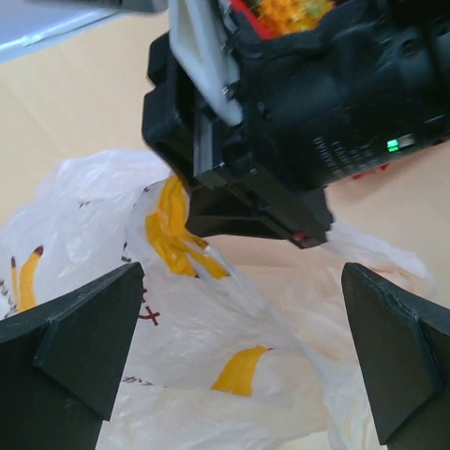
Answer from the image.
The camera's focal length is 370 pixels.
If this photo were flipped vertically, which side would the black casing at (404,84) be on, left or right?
Right.
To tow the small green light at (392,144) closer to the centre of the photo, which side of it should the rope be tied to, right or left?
Left.
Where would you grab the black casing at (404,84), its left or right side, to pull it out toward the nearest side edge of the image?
Right.
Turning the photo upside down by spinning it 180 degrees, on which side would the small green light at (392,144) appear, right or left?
Left.
